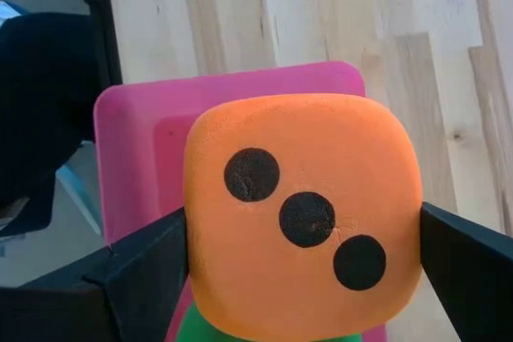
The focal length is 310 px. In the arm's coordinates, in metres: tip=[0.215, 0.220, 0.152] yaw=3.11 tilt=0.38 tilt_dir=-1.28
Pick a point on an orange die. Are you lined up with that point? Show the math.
Orange die: pixel (304, 216)
Going straight down, the gripper lands at: (311, 221)
Offset right in the image ≈ -0.001 m
Offset up in the image ≈ 0.005 m
Image right, in the arm's axes = (cos(yaw), sin(yaw)) = (cos(3.11), sin(3.11)) = (-1.000, 0.032)
Image up, in the arm's axes = (-sin(yaw), cos(yaw)) = (-0.032, -1.000)
Move = offset right * image right + offset up * image up = -0.001 * (-1.000, 0.032) + 0.005 * (-0.032, -1.000) = (0.001, -0.005) m
New position = tip + move = (0.215, 0.220) + (0.001, -0.005) = (0.216, 0.215) m
Length of the move = sqrt(0.001^2 + (-0.005)^2) = 0.005 m
Lined up (within 0.02 m)? 0.005 < 0.02, so yes
